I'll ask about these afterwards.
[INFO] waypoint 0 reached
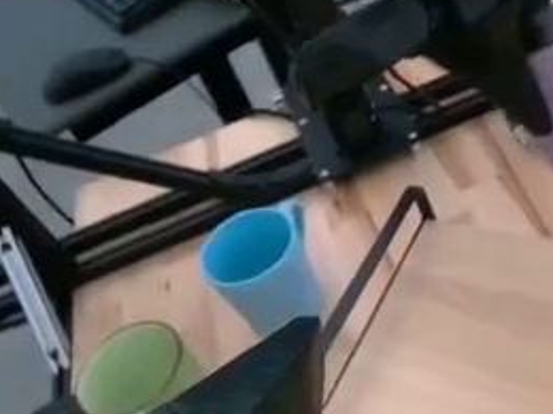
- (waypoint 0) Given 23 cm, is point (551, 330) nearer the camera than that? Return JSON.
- {"estimate": false}
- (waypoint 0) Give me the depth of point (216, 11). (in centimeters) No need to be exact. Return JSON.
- {"estimate_cm": 107}
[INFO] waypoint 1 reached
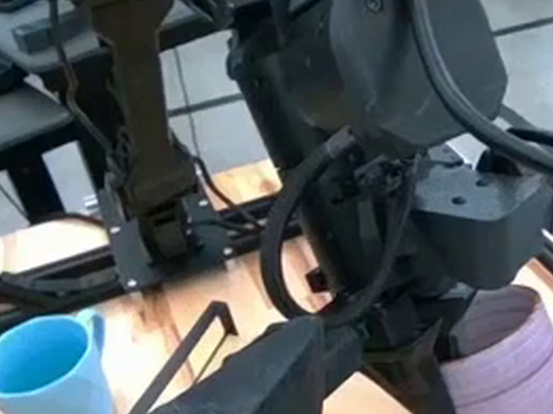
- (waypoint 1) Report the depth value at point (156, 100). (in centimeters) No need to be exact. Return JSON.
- {"estimate_cm": 66}
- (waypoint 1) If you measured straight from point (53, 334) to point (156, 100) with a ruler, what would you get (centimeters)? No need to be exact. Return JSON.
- {"estimate_cm": 22}
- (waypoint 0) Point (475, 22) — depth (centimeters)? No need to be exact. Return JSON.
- {"estimate_cm": 28}
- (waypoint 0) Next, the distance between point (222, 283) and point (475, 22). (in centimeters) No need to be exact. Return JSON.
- {"estimate_cm": 37}
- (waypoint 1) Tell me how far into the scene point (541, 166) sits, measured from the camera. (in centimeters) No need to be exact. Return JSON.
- {"estimate_cm": 23}
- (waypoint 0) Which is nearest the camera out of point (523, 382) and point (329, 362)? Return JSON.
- {"estimate": "point (523, 382)"}
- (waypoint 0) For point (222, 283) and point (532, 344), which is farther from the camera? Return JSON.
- {"estimate": "point (222, 283)"}
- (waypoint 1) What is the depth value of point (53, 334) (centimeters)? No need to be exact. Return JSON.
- {"estimate_cm": 65}
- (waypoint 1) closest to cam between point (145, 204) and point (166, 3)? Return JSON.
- {"estimate": "point (166, 3)"}
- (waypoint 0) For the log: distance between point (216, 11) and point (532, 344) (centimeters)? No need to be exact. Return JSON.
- {"estimate_cm": 81}
